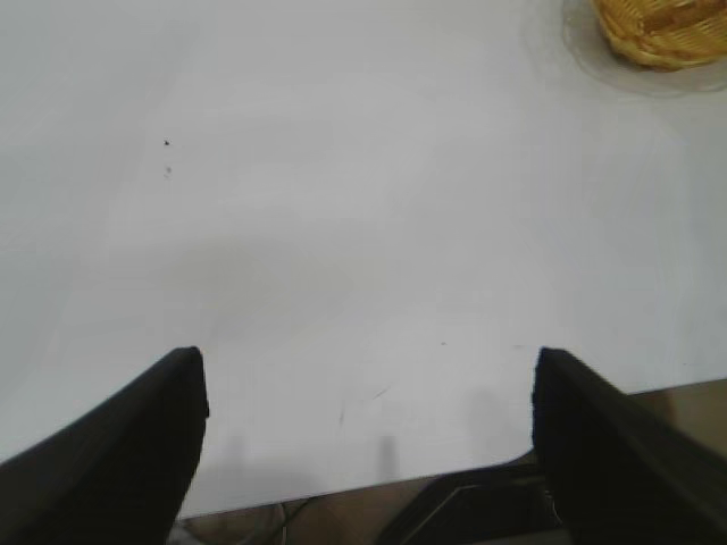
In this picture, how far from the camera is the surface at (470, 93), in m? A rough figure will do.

0.39 m.

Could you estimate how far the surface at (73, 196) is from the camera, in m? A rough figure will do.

0.36 m.

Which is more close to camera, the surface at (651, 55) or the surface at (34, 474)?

The surface at (34, 474).

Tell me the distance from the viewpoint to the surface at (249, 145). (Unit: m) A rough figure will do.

0.37 m.

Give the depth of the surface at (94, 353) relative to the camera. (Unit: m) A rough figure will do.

0.33 m.

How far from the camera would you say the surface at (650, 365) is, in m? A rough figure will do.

0.33 m.

